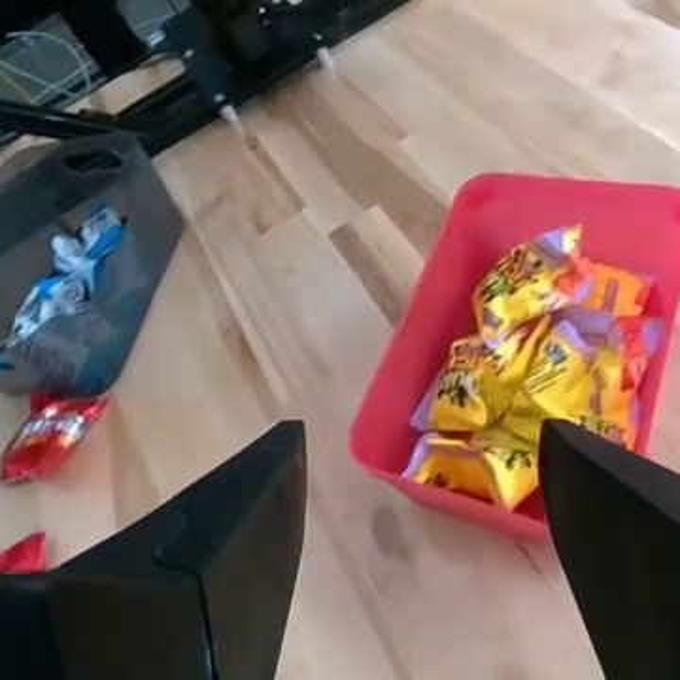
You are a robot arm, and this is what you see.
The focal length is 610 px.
Pulling the red bin at pixel (637, 218) to centre it in the picture: is the leading edge its right or left side? Format: JSON
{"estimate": "left"}
Which way should the gripper move sideways to bump into the shiny red candy packet at pixel (50, 435), left or right, from the camera's view? Format: JSON
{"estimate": "left"}
Would the shiny red candy packet at pixel (50, 435) get closer to the centre if the camera's view shifted left? Format: JSON
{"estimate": "yes"}
Because of the red bin at pixel (637, 218), which side of the frame is the risky lane, right or left? Format: JSON
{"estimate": "right"}
